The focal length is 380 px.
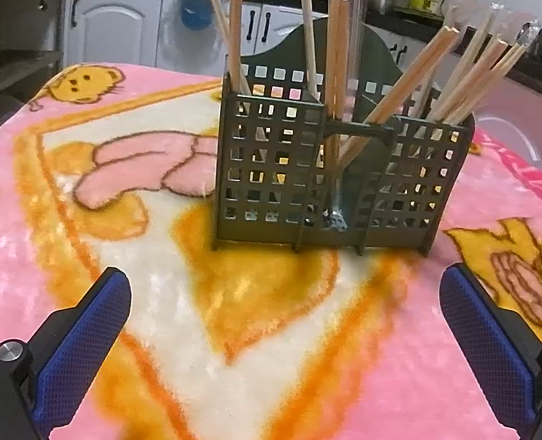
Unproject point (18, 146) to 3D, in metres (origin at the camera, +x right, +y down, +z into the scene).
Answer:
(-0.265, -0.068, 0.329)

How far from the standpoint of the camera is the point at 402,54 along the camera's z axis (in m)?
1.092

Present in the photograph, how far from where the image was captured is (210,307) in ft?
0.717

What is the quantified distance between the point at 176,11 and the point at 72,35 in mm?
463

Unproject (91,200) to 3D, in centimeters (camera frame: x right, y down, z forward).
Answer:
(-14.4, -1.2, 28.1)

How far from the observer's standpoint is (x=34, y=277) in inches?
8.04

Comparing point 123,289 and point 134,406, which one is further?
point 134,406

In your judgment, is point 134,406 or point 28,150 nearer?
point 134,406

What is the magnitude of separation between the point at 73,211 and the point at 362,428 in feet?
0.802

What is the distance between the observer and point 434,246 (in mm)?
301

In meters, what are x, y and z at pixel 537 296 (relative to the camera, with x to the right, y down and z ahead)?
(0.221, 0.072, 0.259)

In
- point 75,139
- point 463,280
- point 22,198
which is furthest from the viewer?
point 75,139

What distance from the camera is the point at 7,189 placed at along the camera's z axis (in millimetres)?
268

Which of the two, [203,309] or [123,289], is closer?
[123,289]

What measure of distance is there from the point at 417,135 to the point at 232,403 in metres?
0.198

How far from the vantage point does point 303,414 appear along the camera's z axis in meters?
0.168

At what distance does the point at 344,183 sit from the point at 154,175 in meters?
0.169

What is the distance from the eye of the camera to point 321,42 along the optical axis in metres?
0.266

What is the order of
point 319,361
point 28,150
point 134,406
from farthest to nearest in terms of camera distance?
point 28,150 > point 319,361 > point 134,406

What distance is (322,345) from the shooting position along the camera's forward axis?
0.677ft

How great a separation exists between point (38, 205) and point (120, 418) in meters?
0.190

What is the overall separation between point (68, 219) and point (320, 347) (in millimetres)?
198

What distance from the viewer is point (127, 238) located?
0.833 feet
